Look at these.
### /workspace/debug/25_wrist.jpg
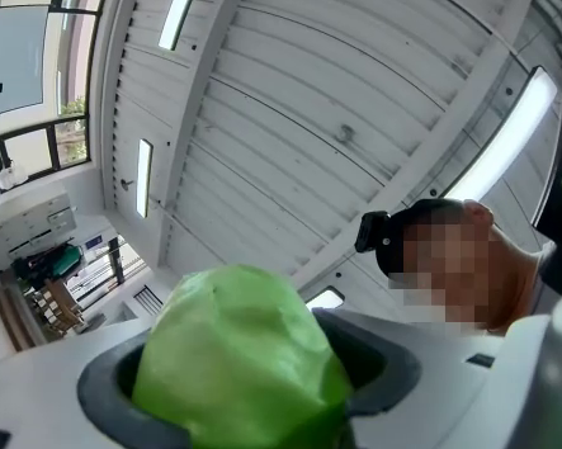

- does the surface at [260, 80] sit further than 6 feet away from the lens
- No.
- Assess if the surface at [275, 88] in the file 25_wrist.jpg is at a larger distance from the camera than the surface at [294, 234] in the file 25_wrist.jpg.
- No.
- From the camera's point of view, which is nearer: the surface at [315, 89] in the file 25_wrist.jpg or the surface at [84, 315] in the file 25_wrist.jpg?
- The surface at [315, 89] in the file 25_wrist.jpg.
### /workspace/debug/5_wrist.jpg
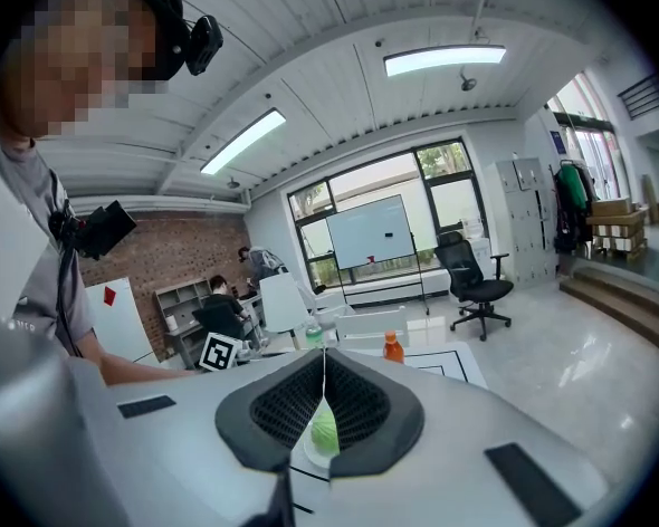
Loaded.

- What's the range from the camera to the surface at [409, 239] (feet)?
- Roughly 7.4 feet.
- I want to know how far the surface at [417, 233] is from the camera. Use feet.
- Roughly 9.0 feet.
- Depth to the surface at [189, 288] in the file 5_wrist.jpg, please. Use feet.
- Roughly 6.9 feet.
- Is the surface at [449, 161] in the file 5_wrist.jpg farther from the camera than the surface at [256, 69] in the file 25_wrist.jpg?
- Yes.
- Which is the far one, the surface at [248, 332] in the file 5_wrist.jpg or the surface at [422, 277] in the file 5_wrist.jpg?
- The surface at [422, 277] in the file 5_wrist.jpg.
